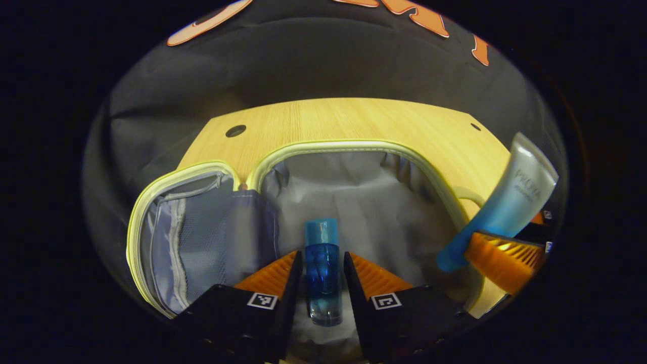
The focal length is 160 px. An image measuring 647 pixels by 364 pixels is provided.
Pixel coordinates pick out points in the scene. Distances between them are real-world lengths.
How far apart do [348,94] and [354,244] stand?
18.92 inches

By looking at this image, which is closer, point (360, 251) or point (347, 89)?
point (360, 251)

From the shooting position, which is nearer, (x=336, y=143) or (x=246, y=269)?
(x=246, y=269)

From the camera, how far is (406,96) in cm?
44.2

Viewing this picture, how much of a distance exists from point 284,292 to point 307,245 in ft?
0.234

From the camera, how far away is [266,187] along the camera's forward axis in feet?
0.618

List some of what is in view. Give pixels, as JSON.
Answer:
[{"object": "open suitcase", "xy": [349, 147]}, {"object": "tube", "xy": [505, 202]}]

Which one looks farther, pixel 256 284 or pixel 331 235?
pixel 331 235

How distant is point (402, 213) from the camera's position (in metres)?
0.195

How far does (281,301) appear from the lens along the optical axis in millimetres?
65

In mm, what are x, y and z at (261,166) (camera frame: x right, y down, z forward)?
(-72, -26, 178)

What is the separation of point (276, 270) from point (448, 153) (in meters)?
0.477

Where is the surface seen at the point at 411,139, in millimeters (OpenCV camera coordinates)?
(227, -134, 358)

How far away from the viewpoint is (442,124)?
415mm

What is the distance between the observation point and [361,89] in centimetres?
41.2

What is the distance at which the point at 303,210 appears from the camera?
20.1 centimetres

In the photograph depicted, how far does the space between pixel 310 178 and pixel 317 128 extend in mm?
222

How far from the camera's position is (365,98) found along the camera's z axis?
451mm
